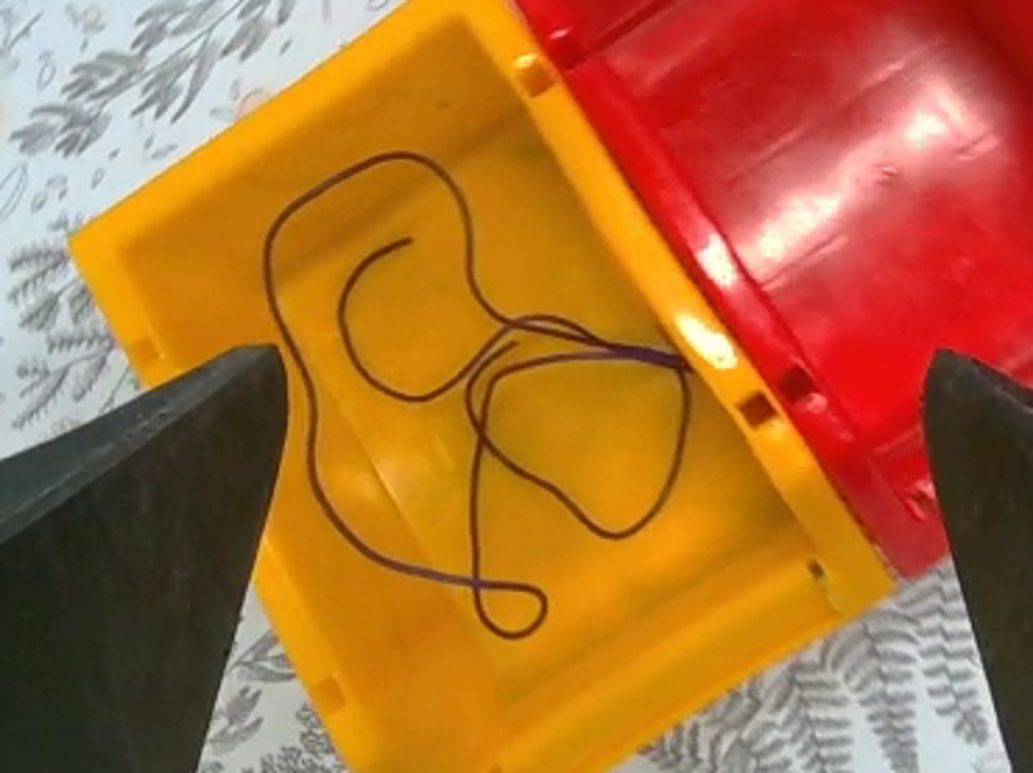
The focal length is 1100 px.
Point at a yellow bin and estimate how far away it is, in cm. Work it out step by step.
Location: (484, 724)
Edge pixels: (253, 115), (661, 732)
Size in the image = √((661 - 253)² + (732 - 115)²) = 740 px
True size ≈ 17.9 cm
Distance from the camera = focal length × true size / size in the image = 1100 × 17.9 / 740 = 26.6 cm
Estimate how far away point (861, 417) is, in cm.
30.2
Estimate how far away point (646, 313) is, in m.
0.312
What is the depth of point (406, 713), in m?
0.247
